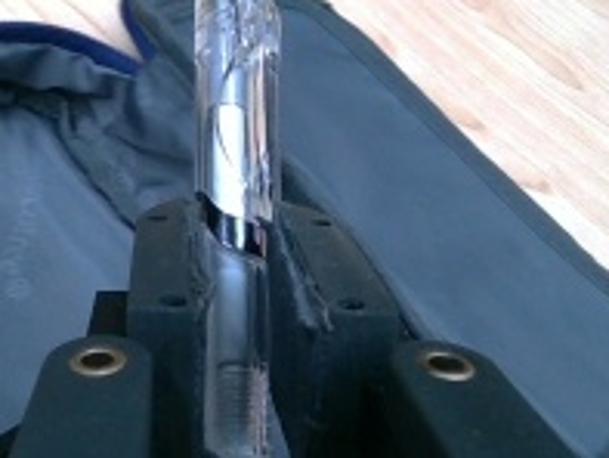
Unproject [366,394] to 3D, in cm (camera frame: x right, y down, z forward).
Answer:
(0.7, 1.9, 7.9)

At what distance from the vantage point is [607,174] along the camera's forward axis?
28.4 centimetres

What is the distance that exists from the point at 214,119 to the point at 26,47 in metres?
0.117

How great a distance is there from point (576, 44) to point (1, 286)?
26.5 centimetres

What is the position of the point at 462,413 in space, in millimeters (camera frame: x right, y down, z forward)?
(15, 18, 68)

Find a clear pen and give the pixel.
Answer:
(236, 112)

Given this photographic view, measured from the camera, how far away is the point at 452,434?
6.4cm

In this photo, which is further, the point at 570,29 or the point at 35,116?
the point at 570,29

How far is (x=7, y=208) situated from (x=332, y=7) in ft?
0.504

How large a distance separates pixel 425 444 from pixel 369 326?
0.052 ft

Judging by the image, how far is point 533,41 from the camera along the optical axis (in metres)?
0.313

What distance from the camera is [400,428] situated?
0.071m

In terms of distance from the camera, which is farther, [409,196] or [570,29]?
[570,29]

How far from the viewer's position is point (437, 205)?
0.707ft

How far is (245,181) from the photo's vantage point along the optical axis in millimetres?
100

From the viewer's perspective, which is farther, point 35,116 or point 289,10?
point 289,10

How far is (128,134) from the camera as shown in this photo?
20.9 centimetres

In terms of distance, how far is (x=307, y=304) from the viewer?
0.082 metres
